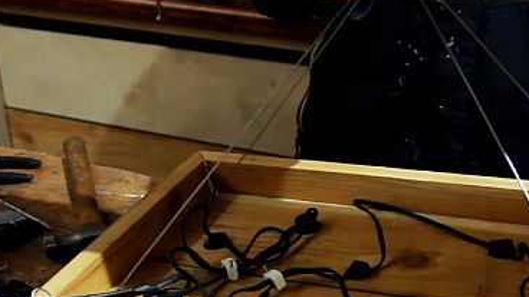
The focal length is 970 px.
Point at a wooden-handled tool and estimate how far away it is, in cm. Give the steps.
Pixel: (79, 204)
Opposite edges: (69, 258), (82, 138)
Span in pixels = √((82 − 69)² + (258 − 138)²) = 121 px
Actual span ≈ 13.7 cm
Distance from the camera = focal length × actual span ÷ span in pixels = 970 × 13.7 ÷ 121 = 109.8 cm
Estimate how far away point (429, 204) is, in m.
1.037
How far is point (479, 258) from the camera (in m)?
0.985
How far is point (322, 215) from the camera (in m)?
1.062
